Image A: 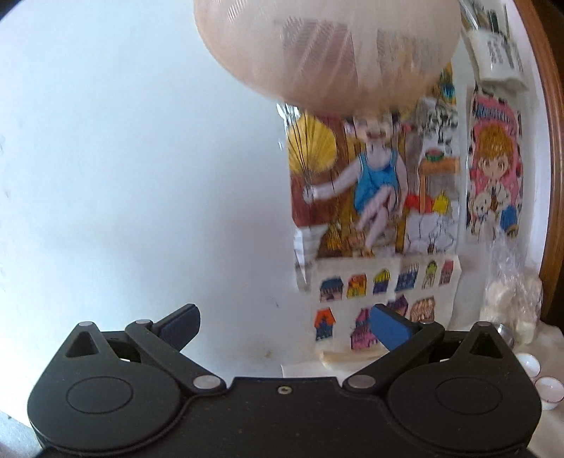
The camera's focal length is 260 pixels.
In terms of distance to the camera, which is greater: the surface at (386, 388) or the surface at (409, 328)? surface at (409, 328)
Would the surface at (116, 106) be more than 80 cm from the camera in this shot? no
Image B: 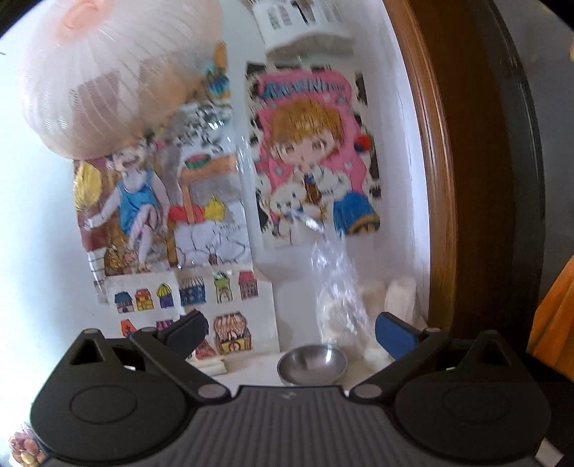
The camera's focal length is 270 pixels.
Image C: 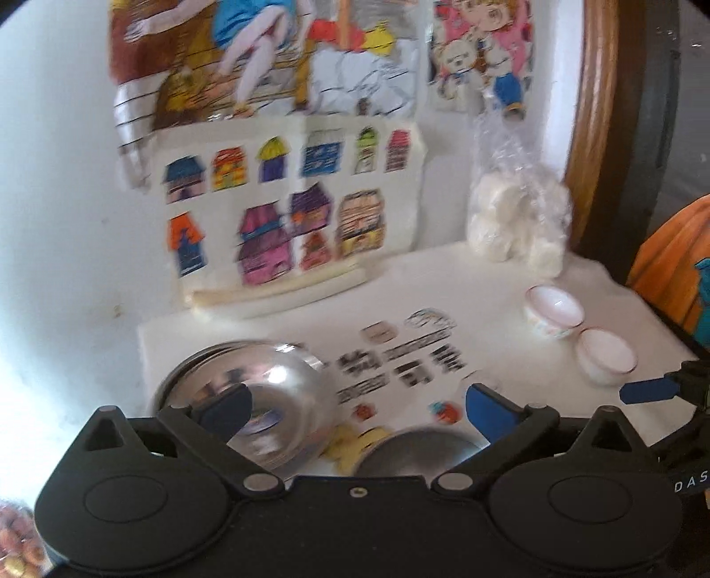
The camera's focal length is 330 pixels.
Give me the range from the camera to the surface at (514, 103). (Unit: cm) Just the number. 46.8
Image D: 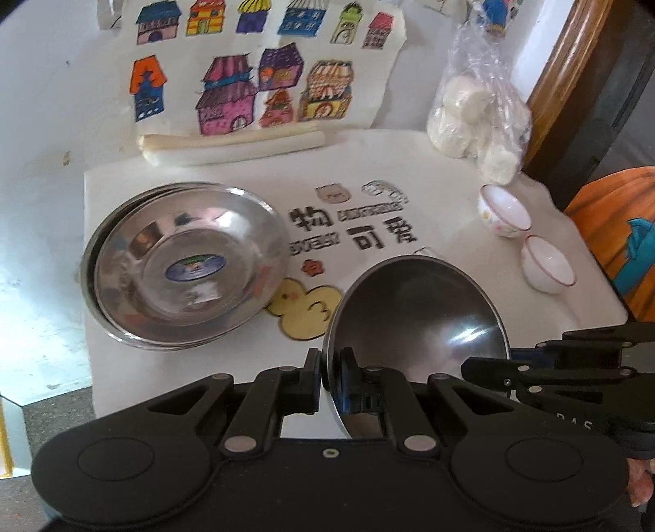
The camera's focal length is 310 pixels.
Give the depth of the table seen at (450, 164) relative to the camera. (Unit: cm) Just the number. 45.8
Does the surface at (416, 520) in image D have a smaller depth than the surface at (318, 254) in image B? yes
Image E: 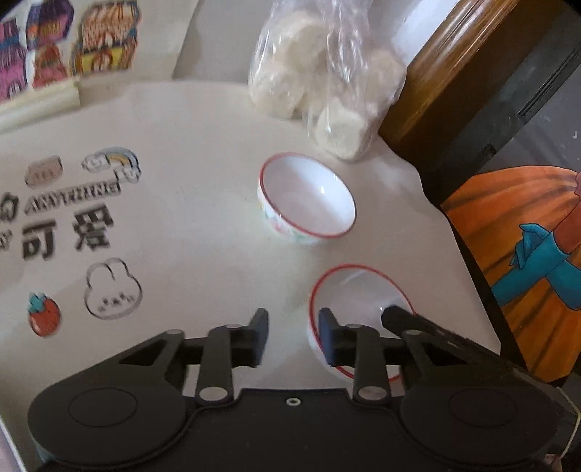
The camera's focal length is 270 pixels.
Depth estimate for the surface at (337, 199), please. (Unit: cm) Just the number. 24.2
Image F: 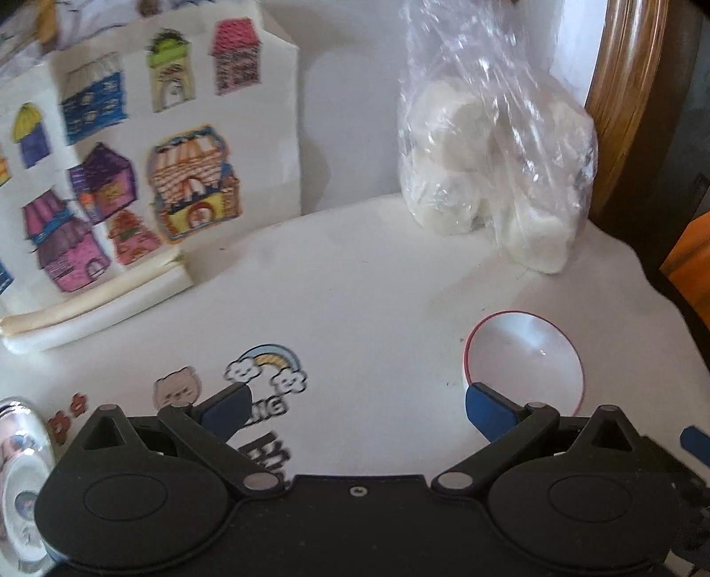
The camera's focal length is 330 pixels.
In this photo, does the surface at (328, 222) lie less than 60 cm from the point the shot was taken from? yes
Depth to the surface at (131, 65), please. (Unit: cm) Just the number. 14.6
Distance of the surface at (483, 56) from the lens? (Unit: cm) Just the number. 17.4
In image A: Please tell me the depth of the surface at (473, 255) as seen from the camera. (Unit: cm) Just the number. 52.3
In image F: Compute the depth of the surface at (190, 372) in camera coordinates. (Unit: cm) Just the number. 21.7
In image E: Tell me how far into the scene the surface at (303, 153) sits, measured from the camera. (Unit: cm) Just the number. 30.5
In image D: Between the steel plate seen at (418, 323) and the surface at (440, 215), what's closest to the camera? steel plate seen at (418, 323)
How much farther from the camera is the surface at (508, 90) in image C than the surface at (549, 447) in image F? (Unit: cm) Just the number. 36.7
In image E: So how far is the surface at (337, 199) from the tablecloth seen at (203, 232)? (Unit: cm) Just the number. 12.1
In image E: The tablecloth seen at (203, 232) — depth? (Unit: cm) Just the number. 19.8
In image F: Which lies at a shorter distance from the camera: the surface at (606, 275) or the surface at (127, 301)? surface at (127, 301)
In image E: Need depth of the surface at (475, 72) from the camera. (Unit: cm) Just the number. 31.1
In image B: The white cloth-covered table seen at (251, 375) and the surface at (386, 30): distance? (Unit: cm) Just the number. 84.9
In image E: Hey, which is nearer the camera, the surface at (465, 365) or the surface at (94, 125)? surface at (465, 365)
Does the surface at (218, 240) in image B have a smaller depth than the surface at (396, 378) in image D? no
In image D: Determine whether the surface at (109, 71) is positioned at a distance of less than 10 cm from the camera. no
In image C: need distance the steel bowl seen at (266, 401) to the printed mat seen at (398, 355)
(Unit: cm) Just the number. 15.0
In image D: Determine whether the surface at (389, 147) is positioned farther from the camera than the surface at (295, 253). yes
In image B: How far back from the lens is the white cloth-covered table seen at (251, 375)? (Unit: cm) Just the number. 48.3
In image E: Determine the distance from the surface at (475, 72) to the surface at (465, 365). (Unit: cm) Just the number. 49.1
